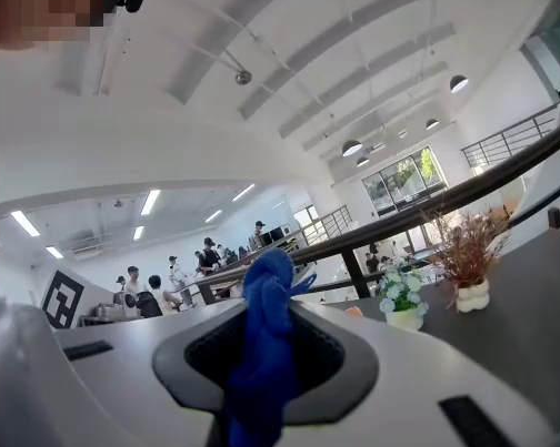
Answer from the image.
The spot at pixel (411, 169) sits 5.0 m from the camera.
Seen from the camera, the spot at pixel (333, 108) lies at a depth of 3.7 m.
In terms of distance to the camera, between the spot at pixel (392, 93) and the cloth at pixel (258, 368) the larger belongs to the spot at pixel (392, 93).
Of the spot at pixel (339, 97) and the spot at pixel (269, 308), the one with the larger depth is the spot at pixel (339, 97).
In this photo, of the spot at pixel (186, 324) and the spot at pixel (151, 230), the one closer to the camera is the spot at pixel (186, 324).
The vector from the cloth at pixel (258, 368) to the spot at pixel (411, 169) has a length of 7.2 m.
